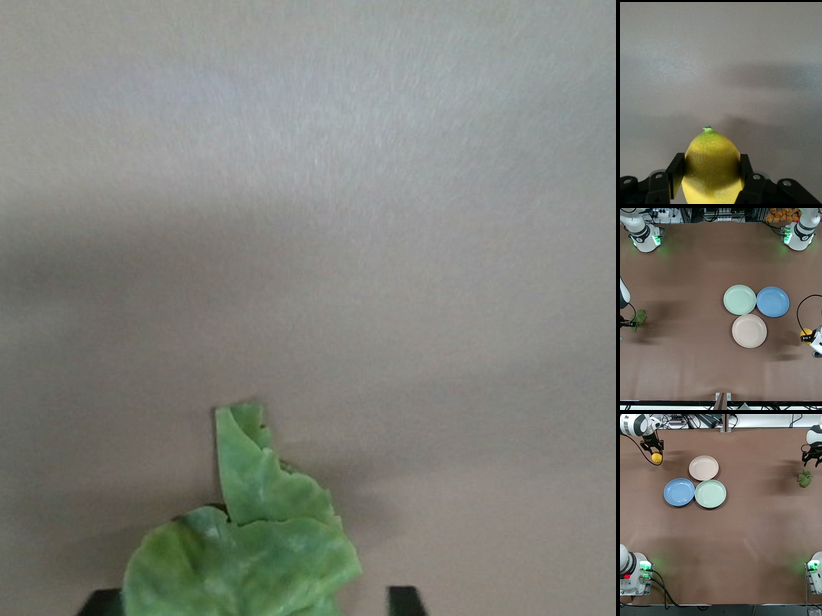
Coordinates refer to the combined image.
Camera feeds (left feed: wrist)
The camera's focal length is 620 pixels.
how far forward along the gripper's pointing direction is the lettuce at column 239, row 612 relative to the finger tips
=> 5.4 centimeters
